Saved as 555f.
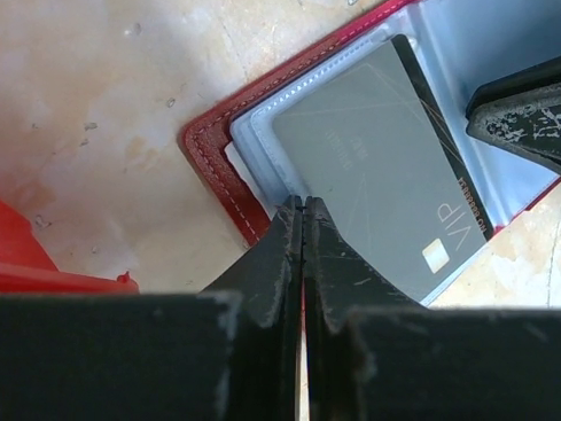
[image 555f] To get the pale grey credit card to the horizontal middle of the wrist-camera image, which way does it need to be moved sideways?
left
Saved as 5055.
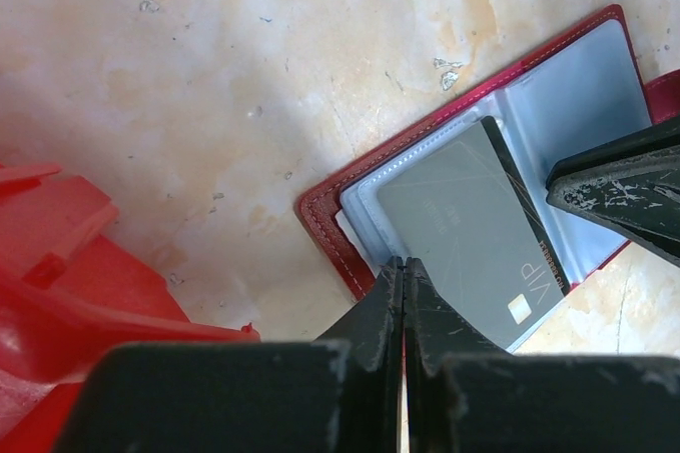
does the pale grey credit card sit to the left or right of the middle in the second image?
right
